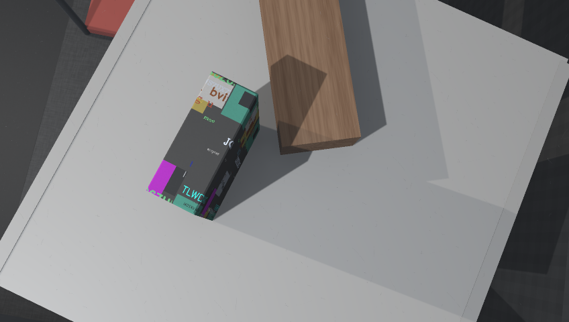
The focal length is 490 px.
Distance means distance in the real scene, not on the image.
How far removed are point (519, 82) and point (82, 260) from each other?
0.312 meters

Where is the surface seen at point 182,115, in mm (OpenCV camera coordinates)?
(-68, -30, 322)

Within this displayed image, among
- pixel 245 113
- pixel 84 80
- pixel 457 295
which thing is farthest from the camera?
pixel 84 80

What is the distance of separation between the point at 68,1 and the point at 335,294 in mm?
1703

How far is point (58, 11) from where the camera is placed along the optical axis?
167.5 cm

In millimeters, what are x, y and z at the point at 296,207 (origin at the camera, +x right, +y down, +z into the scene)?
(8, 30, 316)

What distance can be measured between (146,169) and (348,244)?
0.139 metres

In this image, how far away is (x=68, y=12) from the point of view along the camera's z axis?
810 millimetres

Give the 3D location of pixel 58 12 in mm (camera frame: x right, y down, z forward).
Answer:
(-777, -512, 1674)

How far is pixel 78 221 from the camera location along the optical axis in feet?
1.013

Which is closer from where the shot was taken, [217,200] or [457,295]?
[217,200]

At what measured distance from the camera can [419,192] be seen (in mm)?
321

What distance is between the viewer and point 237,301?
0.305 meters

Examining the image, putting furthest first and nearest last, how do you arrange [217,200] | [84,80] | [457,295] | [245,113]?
1. [84,80]
2. [457,295]
3. [217,200]
4. [245,113]

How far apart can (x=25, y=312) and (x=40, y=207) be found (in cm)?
62.7

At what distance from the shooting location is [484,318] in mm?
858

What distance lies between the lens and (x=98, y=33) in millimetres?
899

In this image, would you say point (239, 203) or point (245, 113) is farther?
point (239, 203)

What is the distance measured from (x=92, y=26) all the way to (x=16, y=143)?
90.9 centimetres

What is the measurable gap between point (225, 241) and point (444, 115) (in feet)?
0.554

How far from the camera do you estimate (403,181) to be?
1.054 feet

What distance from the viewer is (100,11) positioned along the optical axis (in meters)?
0.890

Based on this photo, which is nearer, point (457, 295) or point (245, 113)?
point (245, 113)
